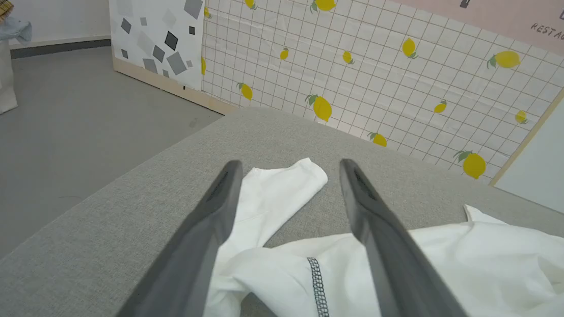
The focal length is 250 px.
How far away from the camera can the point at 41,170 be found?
71.1 cm

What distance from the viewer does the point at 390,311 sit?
6.1 centimetres

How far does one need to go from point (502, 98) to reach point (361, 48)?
0.472 m

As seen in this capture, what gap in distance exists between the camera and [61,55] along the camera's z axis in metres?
1.387

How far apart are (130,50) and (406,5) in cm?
121.8

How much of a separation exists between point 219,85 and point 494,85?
40.04 inches

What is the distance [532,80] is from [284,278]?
3.207 feet

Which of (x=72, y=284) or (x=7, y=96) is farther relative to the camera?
(x=7, y=96)

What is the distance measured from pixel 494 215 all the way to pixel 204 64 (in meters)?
1.092

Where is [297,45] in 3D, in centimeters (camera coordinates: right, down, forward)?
(5.9, -41.8, 89.8)

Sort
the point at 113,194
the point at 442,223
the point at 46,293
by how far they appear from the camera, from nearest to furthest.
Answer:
the point at 46,293 < the point at 113,194 < the point at 442,223

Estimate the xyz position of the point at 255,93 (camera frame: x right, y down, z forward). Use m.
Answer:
(-0.112, -0.282, 1.052)

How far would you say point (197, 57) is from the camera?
1.068 meters

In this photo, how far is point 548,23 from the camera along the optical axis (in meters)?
0.631

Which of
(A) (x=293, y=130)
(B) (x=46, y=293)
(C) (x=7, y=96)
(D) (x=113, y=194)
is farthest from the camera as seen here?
(C) (x=7, y=96)

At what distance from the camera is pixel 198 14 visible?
38.29 inches

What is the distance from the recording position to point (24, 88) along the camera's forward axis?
1.033 meters

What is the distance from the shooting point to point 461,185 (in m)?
0.396

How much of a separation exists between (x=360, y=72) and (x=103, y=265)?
0.884 metres

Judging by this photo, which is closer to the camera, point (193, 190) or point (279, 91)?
point (193, 190)

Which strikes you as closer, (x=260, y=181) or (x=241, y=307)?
(x=241, y=307)

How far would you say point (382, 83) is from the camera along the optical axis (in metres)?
0.858

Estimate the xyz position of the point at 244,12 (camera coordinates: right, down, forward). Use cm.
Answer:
(-14.1, -55.1, 90.9)
